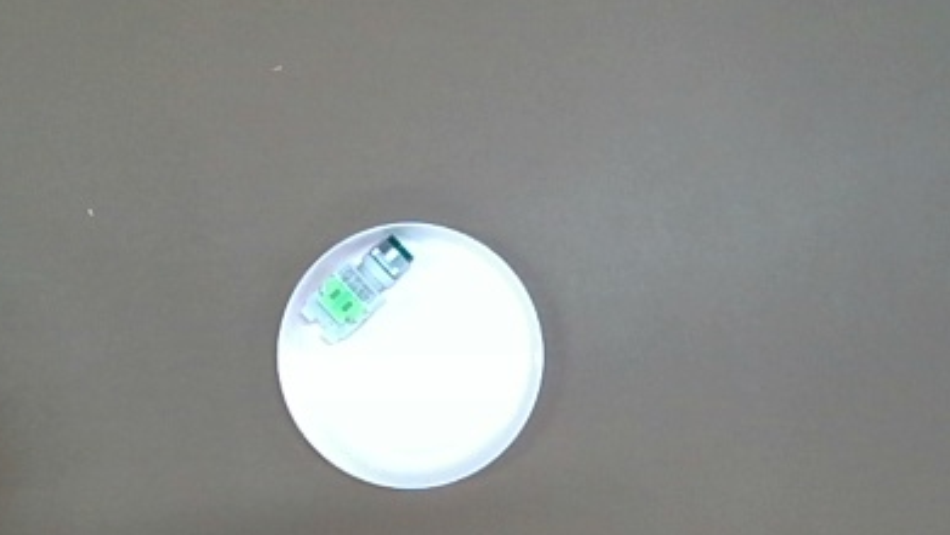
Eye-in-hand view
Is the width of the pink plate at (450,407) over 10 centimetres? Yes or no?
Yes
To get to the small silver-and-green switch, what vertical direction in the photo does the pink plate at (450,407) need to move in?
up
